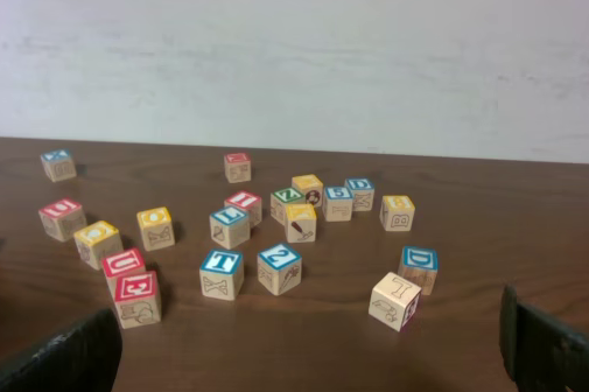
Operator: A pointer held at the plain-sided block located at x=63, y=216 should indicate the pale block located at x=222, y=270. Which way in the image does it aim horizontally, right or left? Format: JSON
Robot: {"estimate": "right"}
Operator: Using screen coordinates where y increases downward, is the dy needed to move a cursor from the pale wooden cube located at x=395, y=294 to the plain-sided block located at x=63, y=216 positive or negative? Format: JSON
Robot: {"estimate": "negative"}
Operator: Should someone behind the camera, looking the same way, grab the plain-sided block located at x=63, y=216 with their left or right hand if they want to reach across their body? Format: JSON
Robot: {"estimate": "right"}
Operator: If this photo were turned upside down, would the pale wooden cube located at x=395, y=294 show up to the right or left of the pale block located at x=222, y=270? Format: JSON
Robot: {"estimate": "left"}
